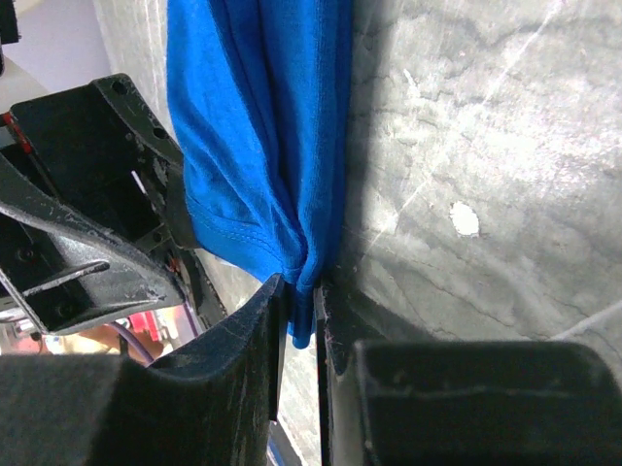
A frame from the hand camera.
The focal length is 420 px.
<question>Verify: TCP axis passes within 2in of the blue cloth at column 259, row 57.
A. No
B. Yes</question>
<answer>A. No</answer>
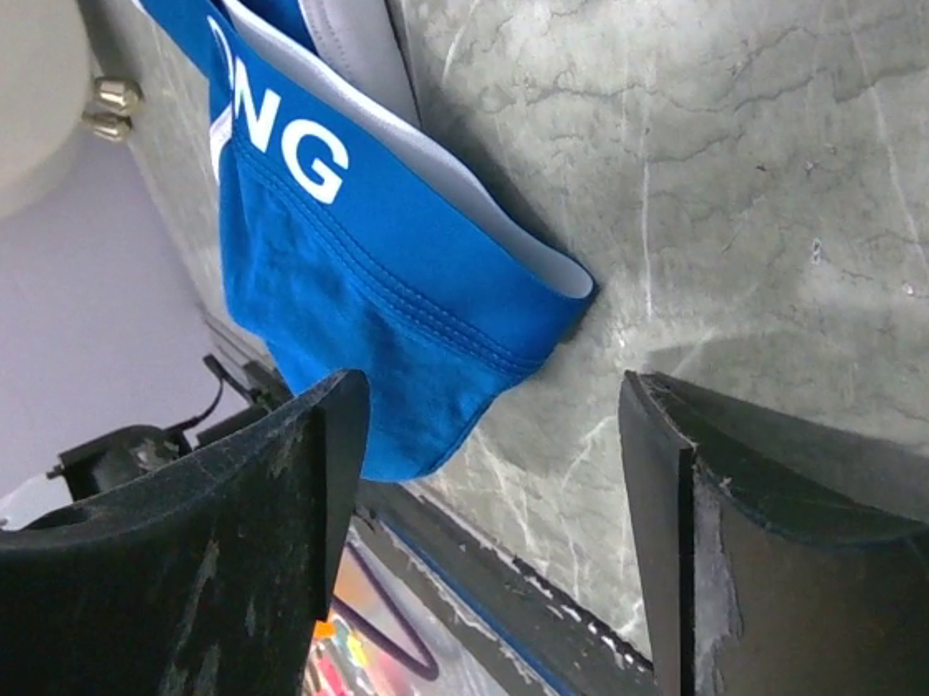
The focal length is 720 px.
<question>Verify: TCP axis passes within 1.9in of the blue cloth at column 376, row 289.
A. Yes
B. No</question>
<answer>A. Yes</answer>
